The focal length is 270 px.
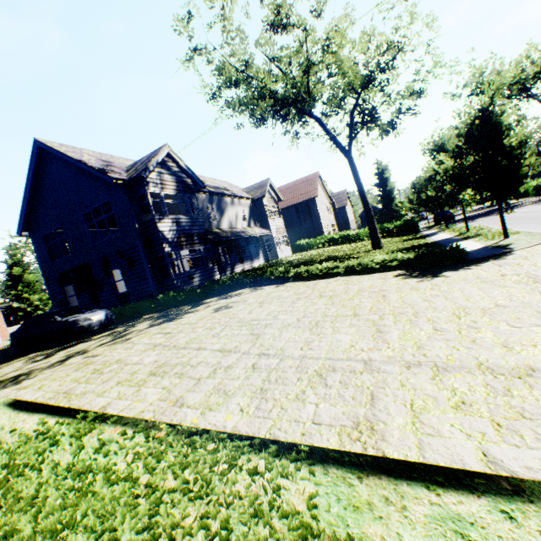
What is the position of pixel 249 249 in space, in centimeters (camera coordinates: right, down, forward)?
(-198, -198, 2581)

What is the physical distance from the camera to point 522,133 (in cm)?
1115

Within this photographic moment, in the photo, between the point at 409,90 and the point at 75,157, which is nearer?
the point at 75,157

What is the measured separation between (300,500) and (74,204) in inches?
778

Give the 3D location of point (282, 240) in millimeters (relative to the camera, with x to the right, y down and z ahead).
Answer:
(1441, -3527, 31797)

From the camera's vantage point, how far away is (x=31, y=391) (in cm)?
562

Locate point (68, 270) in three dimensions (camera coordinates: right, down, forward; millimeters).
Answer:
(-13427, -28, 18016)

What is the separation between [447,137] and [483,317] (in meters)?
18.0

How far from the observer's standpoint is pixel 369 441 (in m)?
2.70

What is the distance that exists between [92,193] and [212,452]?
1732 cm

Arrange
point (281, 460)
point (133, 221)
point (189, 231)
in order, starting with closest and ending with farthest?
1. point (281, 460)
2. point (133, 221)
3. point (189, 231)

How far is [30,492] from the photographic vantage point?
2984 millimetres

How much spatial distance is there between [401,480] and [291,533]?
3.45 ft

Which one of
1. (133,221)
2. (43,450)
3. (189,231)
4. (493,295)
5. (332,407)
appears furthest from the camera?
(189,231)

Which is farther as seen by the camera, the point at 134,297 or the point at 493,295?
the point at 134,297

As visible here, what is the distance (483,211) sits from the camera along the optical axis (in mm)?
35719

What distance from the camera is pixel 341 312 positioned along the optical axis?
705 cm

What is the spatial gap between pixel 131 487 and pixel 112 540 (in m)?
0.50

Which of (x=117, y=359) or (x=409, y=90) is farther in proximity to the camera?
(x=409, y=90)

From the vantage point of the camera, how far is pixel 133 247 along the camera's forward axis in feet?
49.9

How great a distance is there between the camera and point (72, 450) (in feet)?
11.7

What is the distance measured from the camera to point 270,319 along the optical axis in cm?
766

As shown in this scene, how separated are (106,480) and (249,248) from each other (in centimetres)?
2331
